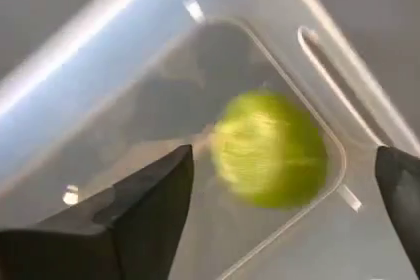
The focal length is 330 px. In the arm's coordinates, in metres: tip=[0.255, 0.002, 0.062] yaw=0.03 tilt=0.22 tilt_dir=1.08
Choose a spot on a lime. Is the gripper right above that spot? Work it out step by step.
Lime: at (269, 149)
Spot straight below the gripper: (270, 133)
Error right in the picture ≈ 0.000 m
Error up in the picture ≈ -0.008 m
Picture right, in the arm's axes = (cos(yaw), sin(yaw)) = (cos(0.03), sin(0.03)) = (1.000, 0.030)
Picture up, in the arm's axes = (-sin(yaw), cos(yaw)) = (-0.030, 1.000)
Move = error right × picture right + error up × picture up = 0.000 × (1.000, 0.030) + (-0.008) × (-0.030, 1.000) = (0.000, -0.008) m
Target = tip + move = (0.255, 0.002) + (0.000, -0.008) = (0.255, -0.006) m
Length of the move = √(0.000² + (-0.008)²) = 0.008 m
Lined up (within 0.02 m)? 0.008 < 0.02, so yes
